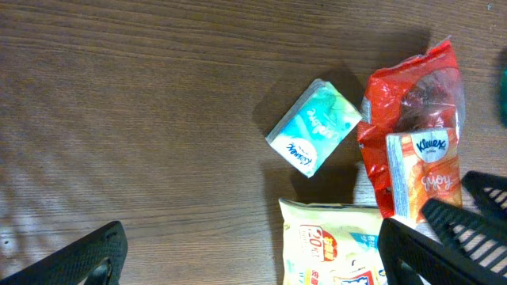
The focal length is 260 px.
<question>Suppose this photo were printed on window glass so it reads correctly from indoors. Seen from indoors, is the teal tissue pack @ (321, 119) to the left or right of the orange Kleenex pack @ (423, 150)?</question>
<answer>left</answer>
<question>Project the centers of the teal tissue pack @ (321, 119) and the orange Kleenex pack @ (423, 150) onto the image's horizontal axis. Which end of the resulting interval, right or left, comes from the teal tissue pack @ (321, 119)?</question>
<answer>left</answer>
